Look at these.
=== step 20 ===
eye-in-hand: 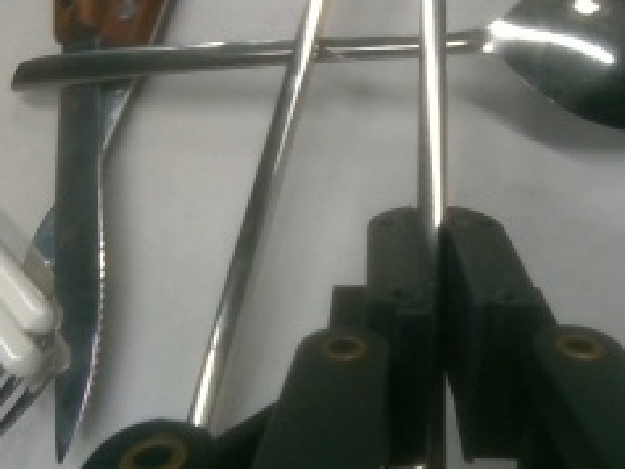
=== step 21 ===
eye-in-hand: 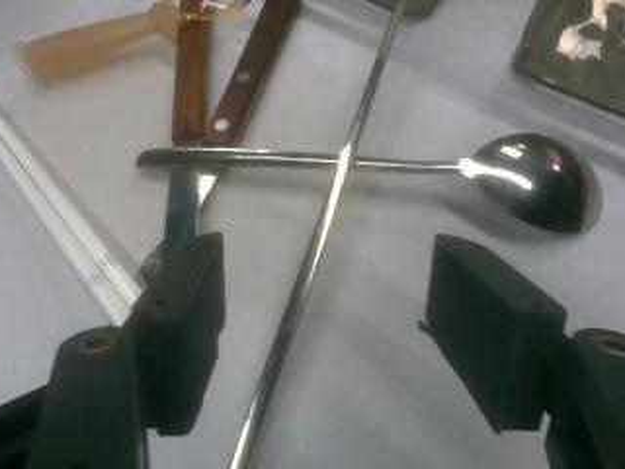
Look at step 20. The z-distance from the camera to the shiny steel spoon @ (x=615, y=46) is 113mm.
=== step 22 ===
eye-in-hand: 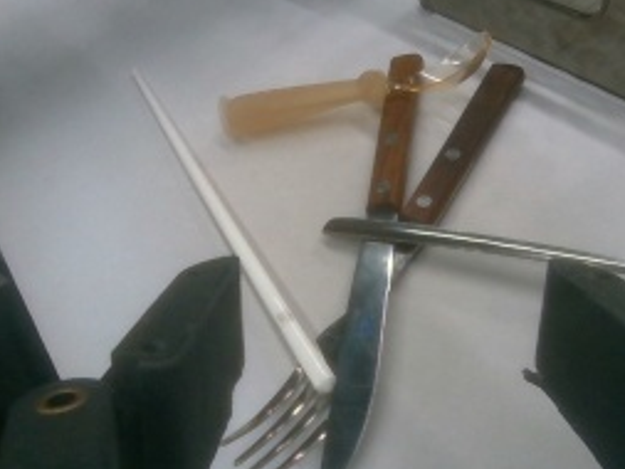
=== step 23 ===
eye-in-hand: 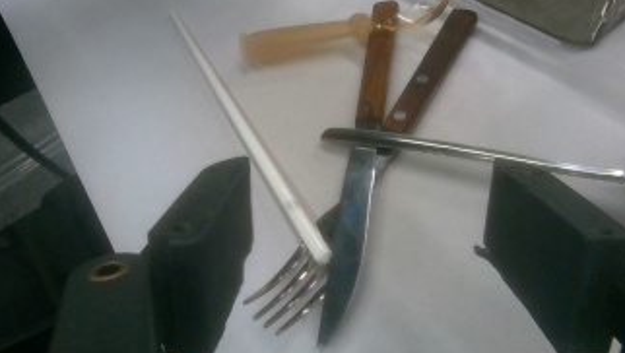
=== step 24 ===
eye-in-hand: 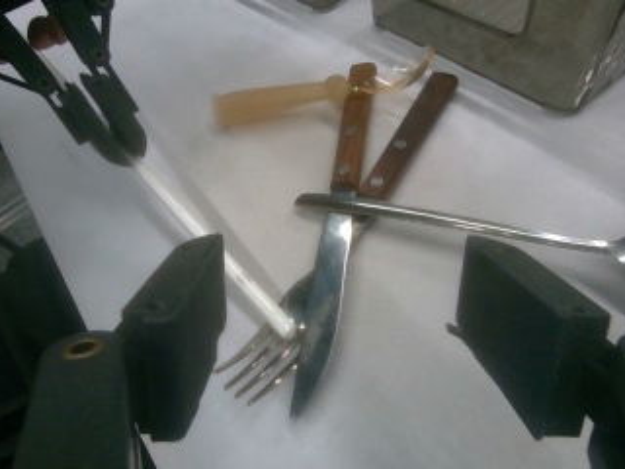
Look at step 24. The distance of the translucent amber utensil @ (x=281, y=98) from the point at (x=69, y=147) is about 149mm.
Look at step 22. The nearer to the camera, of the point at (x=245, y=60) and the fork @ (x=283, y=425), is the fork @ (x=283, y=425).
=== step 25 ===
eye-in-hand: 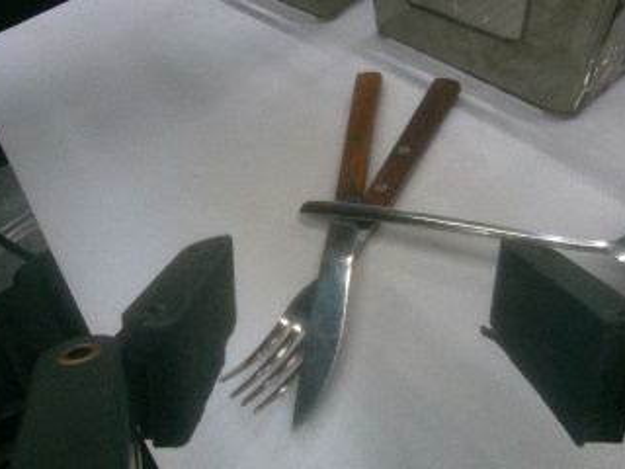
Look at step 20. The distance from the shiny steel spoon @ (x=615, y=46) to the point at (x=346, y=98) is 63mm.
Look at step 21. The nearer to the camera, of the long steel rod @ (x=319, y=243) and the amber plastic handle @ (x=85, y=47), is the long steel rod.
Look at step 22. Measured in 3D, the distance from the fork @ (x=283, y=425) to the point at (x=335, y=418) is 19mm.
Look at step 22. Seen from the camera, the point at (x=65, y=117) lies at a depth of 322mm.
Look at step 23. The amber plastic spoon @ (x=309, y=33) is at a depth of 246mm.
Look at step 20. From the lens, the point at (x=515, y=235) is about 124mm away.
